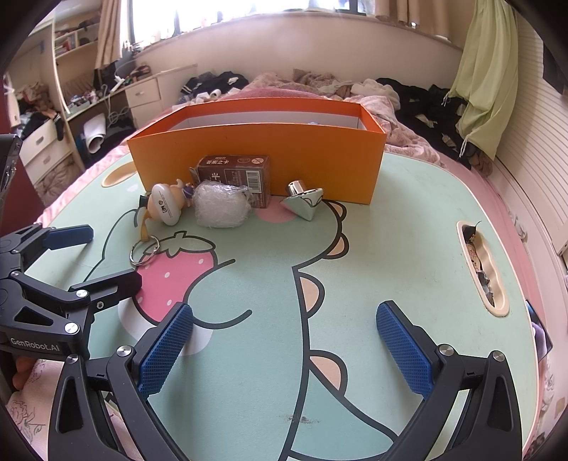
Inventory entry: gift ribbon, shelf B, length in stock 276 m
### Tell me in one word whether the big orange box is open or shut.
Open

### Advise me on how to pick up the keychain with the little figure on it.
Grip it gently by the figure and lift it slowly so the ring doesn't snag on anything.

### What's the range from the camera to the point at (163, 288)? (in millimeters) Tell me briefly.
In camera coordinates, the point at (163, 288) has a depth of 125mm.

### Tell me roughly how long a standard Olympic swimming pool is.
An Olympic swimming pool is 50 metres long.

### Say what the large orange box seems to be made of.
It seems to be made of cardboard.

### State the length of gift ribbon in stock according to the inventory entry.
276 m

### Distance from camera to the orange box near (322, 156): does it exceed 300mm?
no

